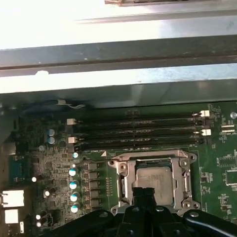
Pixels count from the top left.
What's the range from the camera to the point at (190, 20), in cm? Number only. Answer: 26
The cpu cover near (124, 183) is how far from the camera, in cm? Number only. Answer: 22
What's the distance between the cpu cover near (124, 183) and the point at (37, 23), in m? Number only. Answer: 0.24
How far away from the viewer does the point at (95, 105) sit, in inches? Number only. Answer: 9
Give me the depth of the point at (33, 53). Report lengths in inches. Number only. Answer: 3
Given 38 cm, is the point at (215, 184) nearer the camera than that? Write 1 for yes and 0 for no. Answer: 1
